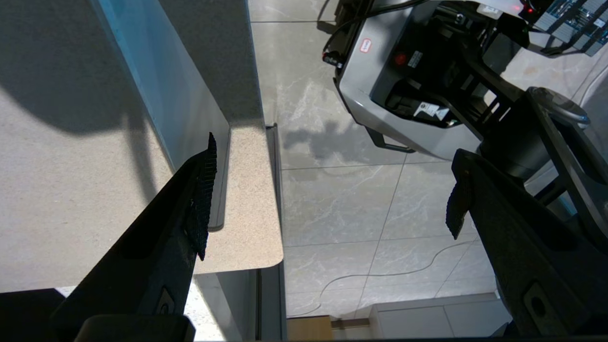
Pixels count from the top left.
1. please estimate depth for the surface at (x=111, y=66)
The surface at (x=111, y=66) sits about 12 centimetres away.
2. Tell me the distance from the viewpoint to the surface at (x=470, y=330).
229 centimetres, roughly.
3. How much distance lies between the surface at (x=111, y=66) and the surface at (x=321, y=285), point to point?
223 centimetres
